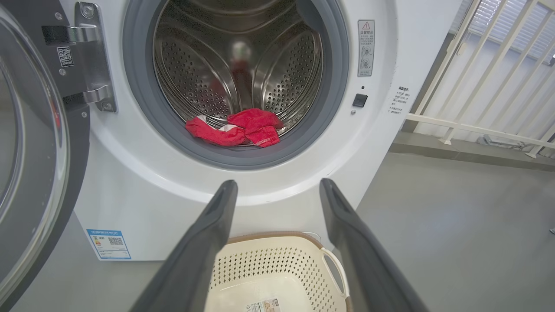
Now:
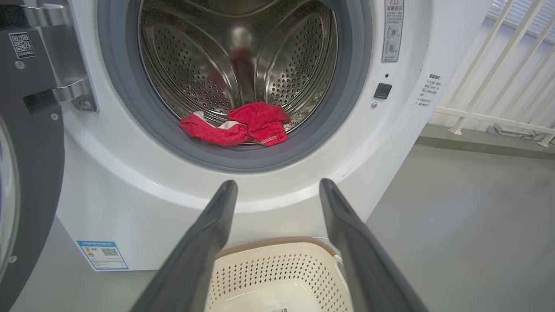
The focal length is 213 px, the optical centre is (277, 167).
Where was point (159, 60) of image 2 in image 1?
[166, 70]
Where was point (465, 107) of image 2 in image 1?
[454, 118]
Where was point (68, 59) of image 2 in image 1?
[96, 68]
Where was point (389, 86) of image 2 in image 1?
[365, 97]
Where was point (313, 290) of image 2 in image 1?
[302, 283]
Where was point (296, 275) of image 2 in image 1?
[287, 269]
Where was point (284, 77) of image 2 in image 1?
[280, 87]
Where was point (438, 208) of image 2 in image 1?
[425, 212]
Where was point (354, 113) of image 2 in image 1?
[336, 119]
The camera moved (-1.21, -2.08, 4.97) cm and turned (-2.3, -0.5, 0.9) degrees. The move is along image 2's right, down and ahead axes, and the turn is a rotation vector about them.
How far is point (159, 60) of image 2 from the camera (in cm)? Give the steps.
Same point in image 1: (166, 70)
Lens distortion: small
Without the rotation = (166, 70) rotated by (2.3, 0.5, -0.9) degrees = (165, 62)
Disparity in x = 165 − 159 = 6 px, too small to triangulate
Depth ≈ 54.6 cm
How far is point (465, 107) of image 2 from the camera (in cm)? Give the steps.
Same point in image 1: (454, 118)
Lens distortion: too large to triangulate
Depth ≈ 139.1 cm
